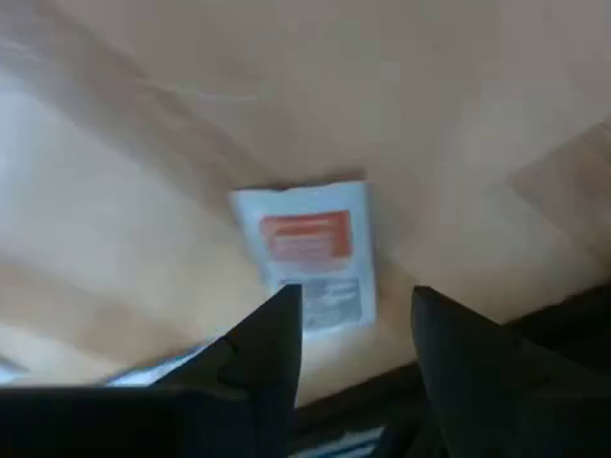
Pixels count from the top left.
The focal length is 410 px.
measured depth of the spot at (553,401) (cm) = 5
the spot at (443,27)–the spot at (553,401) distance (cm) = 5
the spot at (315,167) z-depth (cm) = 8
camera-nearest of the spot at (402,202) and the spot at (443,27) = spot at (443,27)
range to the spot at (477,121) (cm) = 7
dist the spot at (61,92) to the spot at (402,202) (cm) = 7
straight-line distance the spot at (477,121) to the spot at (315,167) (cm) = 3
